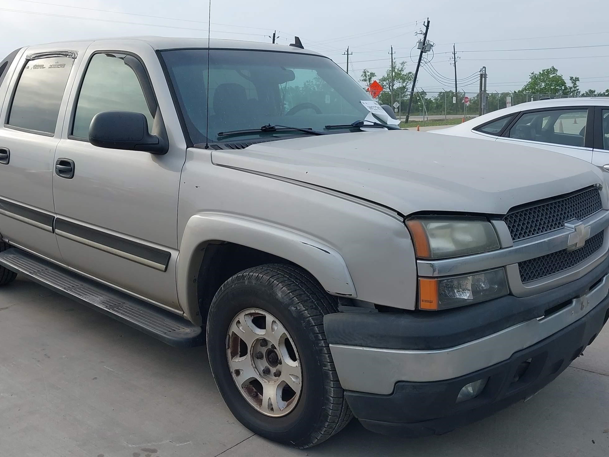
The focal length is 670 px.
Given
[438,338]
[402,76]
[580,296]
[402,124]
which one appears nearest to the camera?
[438,338]

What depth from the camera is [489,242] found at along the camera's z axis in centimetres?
255

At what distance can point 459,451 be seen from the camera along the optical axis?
3018 millimetres

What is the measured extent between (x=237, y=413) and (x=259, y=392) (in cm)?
15

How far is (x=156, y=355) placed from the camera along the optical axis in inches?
159

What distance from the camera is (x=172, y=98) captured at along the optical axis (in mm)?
3417

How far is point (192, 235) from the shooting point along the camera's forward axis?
3112 millimetres

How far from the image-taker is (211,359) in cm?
318

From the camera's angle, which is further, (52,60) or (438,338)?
(52,60)

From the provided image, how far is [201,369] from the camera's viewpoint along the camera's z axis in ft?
12.7

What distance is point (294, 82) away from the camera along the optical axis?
3.99 meters

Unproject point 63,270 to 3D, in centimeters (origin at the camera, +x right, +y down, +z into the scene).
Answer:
(-159, 28, 433)

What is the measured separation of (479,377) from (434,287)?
395 millimetres

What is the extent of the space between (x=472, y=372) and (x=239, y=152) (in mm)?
1429

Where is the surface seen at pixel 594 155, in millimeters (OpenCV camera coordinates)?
(2720, -688, 6413)

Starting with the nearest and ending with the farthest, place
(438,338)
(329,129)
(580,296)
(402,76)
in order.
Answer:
(438,338) → (580,296) → (329,129) → (402,76)

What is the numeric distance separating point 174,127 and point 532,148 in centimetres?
192

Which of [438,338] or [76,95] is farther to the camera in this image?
[76,95]

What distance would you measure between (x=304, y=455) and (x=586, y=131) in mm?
4893

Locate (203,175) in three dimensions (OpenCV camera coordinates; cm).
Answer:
(-47, -25, 312)

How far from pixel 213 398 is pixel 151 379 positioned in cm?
45

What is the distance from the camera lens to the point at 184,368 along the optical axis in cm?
387

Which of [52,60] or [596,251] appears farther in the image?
[52,60]
